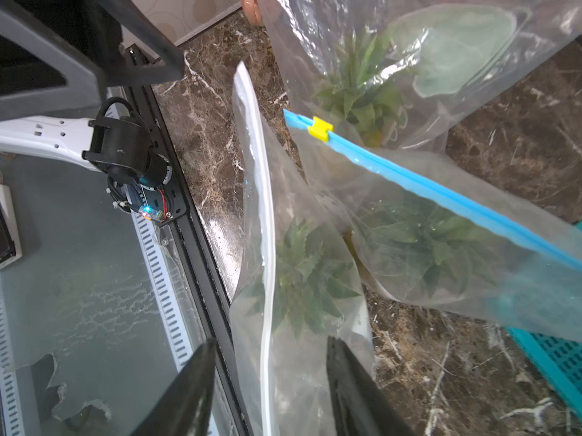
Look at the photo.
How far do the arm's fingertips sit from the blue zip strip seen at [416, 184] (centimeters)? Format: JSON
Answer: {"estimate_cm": 11.4}
